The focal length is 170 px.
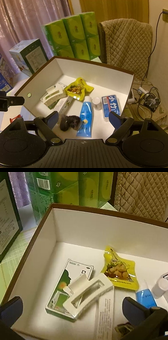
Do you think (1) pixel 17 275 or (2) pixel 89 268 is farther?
(2) pixel 89 268

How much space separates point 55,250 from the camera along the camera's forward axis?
1.275 feet

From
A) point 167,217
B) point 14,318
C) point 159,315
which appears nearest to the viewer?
point 159,315

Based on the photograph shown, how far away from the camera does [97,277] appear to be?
0.906 ft

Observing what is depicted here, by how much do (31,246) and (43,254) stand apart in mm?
67

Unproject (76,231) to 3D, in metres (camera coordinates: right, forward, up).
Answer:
(-0.016, 0.365, 0.053)

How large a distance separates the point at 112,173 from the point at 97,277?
334 mm

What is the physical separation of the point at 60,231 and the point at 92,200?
0.142 m

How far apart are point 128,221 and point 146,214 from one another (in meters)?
0.514

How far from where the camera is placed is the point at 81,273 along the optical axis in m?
0.321

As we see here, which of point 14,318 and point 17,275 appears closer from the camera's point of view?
point 14,318

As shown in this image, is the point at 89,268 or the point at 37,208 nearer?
the point at 89,268

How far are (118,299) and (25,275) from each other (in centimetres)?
18.6

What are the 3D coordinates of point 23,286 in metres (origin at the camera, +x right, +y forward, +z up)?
(-0.095, 0.248, -0.048)

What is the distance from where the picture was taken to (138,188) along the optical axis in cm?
59.1

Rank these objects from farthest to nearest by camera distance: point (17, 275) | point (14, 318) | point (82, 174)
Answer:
point (82, 174) → point (17, 275) → point (14, 318)

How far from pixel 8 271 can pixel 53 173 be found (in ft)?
0.758

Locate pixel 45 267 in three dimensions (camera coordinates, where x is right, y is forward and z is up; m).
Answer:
(-0.082, 0.350, -0.023)

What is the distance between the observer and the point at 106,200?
0.511 metres

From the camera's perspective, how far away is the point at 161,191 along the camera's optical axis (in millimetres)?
707

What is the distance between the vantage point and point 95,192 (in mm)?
430

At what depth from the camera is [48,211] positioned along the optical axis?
308mm

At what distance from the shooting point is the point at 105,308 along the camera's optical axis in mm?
273
